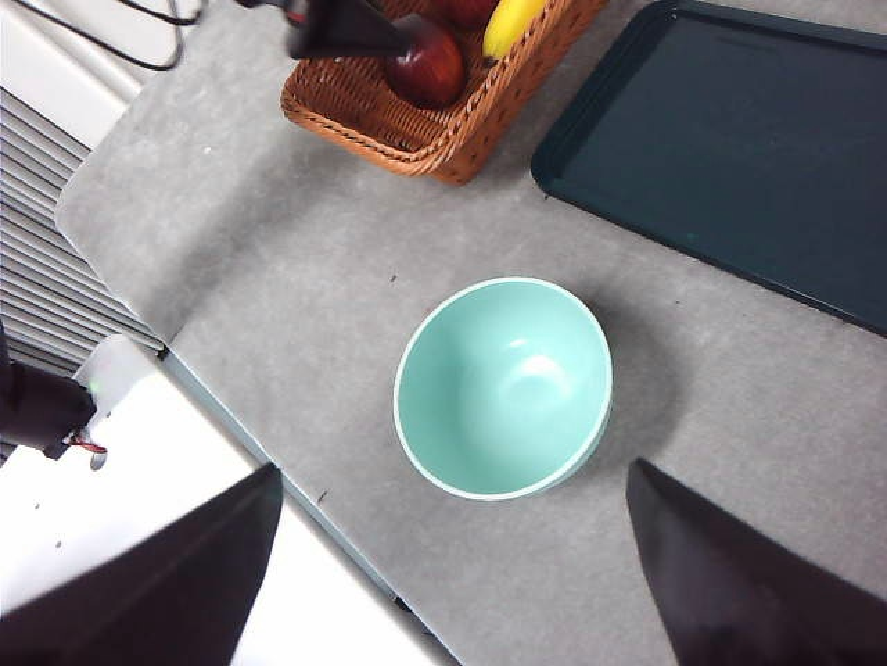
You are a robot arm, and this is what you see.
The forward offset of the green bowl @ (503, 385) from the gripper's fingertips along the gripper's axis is 23.2 centimeters.
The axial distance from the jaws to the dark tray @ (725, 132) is 28.8 centimeters.
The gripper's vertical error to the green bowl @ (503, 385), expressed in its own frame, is 9.3 centimeters down.
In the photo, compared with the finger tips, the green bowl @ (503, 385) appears higher.
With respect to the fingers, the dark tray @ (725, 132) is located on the right.
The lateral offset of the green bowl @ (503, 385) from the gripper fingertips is 2.9 centimeters right.
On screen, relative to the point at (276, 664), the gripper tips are higher.
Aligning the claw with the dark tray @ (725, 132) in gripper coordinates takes 16.1 centimeters right and 4.7 centimeters up.
